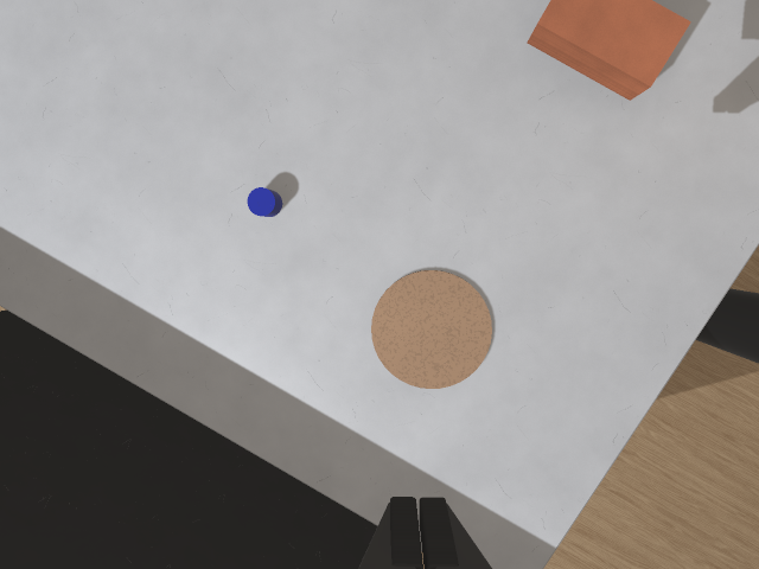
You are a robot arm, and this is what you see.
Q1. fingers -> the coaster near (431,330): lateral, vertical, depth?
A. 2.7 centimetres right / 0.1 centimetres up / 25.7 centimetres forward
B. 2.7 centimetres left / 0.1 centimetres up / 25.7 centimetres forward
A1. A

Q2. Identify whether the block is left or right of the gripper in the image.
A. left
B. right
A2. B

Q3. How far ahead of the fingertips, along the approach axis, is the block?
A. 11.0 centimetres
B. 22.3 centimetres
A3. B

